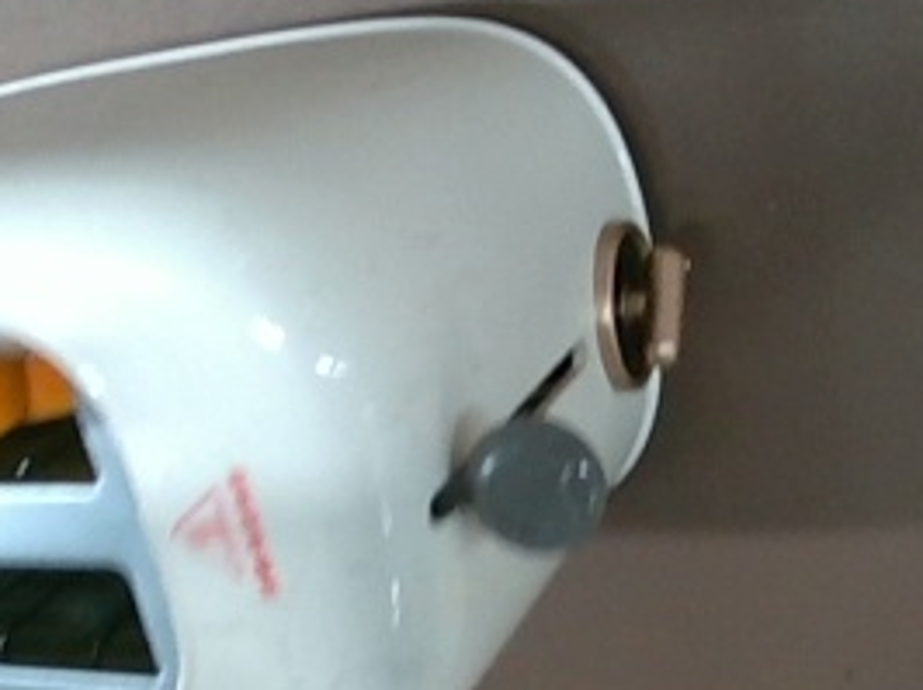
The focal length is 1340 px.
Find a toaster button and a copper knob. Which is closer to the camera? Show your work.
Toaster button: pixel (539, 483), depth: about 22.2 cm
Copper knob: pixel (636, 306), depth: about 30.5 cm
Comparison: 22.2 < 30.5
Closer: toaster button
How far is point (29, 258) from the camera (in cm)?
21.8
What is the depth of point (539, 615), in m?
0.409
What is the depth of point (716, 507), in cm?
37.0
